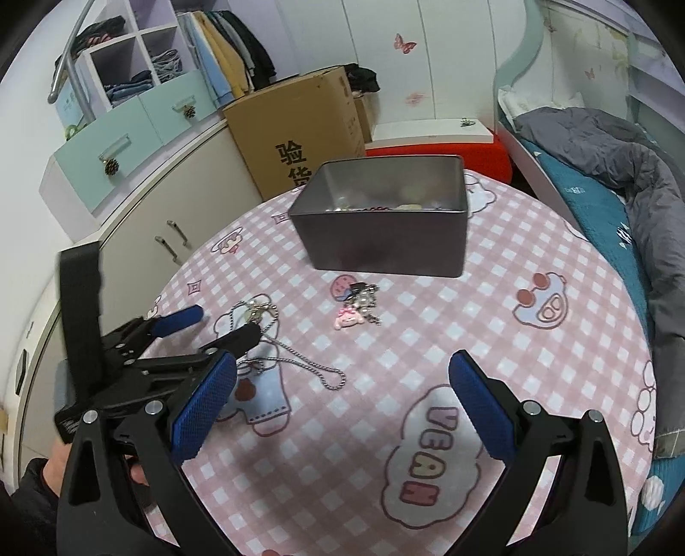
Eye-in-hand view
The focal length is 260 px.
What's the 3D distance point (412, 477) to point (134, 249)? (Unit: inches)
Estimated: 30.4 inches.
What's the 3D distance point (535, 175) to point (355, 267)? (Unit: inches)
Estimated: 42.9 inches.
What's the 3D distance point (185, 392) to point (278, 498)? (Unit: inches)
Estimated: 4.8 inches.
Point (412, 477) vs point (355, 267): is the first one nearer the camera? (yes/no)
Yes.
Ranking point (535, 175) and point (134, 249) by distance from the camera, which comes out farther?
Farther: point (535, 175)
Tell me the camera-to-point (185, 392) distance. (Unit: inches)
About 2.9 inches.
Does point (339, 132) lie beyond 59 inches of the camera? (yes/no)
No.
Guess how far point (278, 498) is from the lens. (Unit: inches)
Somewhere near 5.0 inches.
